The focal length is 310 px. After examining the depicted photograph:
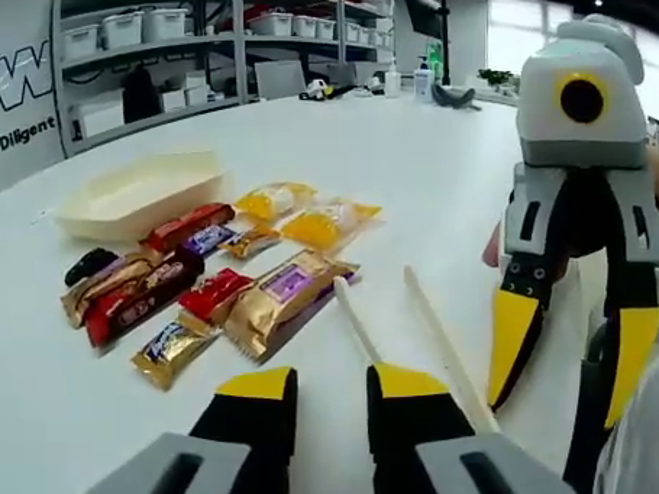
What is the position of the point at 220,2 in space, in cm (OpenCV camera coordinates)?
(-108.4, -239.3, 215.4)

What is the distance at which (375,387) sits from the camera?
0.095m

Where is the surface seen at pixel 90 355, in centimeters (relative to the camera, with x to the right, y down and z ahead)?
(-13.9, 6.6, 13.0)

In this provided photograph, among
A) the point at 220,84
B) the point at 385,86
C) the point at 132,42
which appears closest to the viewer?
the point at 385,86

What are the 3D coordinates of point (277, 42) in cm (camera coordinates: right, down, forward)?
(-52.5, -202.3, 252.4)

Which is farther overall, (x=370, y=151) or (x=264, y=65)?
(x=264, y=65)

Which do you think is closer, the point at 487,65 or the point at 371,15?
the point at 371,15

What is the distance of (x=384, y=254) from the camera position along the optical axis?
215 mm

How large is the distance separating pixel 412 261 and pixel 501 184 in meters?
0.213

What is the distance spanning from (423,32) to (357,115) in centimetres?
142.7

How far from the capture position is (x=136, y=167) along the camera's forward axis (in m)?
0.354

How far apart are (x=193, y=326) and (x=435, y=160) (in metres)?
0.375

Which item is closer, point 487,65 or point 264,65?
point 264,65

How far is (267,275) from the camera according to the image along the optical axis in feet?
0.551

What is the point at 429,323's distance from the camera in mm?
157

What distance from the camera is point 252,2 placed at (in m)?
2.329

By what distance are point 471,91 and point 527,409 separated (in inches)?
44.61

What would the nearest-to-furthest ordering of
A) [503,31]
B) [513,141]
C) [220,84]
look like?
[513,141] → [220,84] → [503,31]

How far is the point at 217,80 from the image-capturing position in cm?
247.5

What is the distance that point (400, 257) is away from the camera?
8.30 inches

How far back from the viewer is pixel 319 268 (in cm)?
17.7

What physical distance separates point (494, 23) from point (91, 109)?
5.346 metres

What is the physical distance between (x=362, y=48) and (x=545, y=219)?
4211 mm
